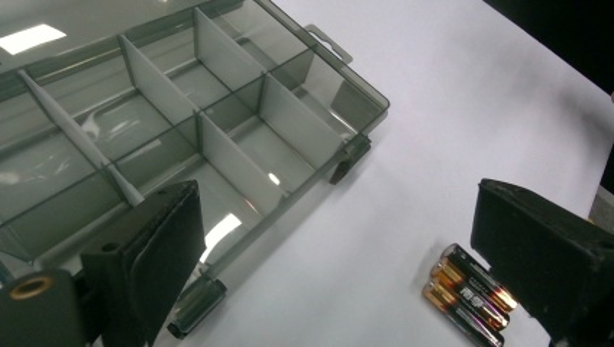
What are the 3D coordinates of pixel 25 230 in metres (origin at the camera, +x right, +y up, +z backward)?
(-0.111, -0.022, -0.123)

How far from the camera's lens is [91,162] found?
169mm

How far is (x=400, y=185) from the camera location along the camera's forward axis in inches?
8.86

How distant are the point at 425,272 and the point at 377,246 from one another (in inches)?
1.39

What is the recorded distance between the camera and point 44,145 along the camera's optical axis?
16.7cm

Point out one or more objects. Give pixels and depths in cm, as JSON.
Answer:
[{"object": "organizer box", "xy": [180, 136], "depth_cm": 16.0}]

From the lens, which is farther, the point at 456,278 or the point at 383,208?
the point at 383,208

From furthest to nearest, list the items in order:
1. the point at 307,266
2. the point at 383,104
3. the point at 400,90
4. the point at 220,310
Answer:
the point at 400,90 > the point at 383,104 > the point at 307,266 > the point at 220,310

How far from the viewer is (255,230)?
0.462ft

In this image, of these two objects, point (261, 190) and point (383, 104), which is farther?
point (383, 104)

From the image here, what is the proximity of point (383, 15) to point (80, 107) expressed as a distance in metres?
0.279

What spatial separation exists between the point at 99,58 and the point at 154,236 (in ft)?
0.505

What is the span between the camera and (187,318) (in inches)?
4.99

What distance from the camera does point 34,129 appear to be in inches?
6.66

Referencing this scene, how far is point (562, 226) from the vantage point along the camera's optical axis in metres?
0.070

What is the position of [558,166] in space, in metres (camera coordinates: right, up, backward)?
(0.234, 0.006, -0.290)

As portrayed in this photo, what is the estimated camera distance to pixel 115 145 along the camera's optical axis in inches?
7.05

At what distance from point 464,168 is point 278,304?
18.1 cm
